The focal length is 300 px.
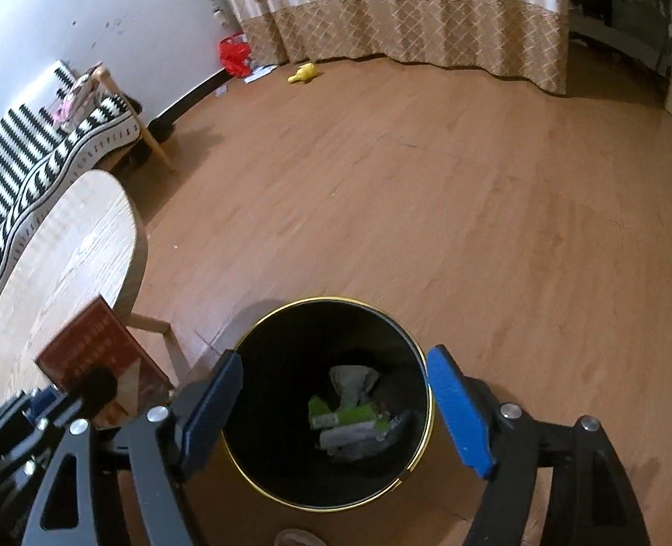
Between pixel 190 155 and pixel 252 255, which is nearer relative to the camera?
pixel 252 255

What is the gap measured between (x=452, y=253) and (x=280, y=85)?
142.2 cm

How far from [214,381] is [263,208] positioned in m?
0.835

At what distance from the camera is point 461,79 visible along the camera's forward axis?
1.044 meters

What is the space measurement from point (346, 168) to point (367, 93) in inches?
21.02

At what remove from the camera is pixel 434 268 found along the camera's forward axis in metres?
0.619

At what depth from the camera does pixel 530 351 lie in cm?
47.0

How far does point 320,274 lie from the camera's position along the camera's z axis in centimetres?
68.8

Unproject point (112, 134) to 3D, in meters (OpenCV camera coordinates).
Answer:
(-0.868, -0.543, 0.824)

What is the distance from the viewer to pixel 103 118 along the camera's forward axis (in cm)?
77.6

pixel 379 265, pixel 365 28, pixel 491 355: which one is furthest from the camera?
pixel 365 28

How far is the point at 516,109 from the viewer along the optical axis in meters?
0.858

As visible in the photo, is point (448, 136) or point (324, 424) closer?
point (324, 424)

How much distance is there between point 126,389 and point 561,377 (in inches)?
24.97

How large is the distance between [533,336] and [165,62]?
233.3cm

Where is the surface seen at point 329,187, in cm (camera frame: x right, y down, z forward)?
(-2.0, -24.5, 83.9)

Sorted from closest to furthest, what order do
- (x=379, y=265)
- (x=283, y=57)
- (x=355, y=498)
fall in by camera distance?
(x=355, y=498) → (x=379, y=265) → (x=283, y=57)

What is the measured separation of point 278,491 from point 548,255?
684mm

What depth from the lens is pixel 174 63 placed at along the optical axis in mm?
1429

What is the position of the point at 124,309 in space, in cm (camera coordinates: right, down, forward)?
(-15.8, 2.7, 18.3)

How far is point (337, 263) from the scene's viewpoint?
69.2cm

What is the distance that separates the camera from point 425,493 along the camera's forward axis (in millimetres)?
390

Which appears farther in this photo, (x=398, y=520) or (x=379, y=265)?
(x=379, y=265)
